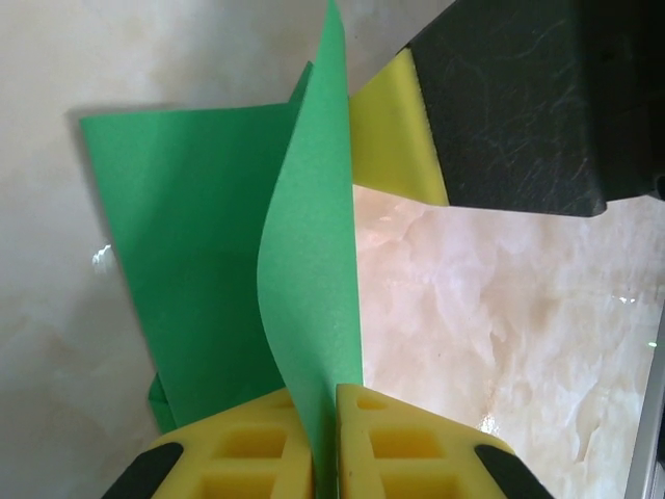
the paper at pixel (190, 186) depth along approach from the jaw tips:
18 mm.
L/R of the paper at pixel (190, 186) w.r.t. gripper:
Left.
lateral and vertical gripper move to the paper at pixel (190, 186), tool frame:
Left: 31 mm, up: 46 mm.
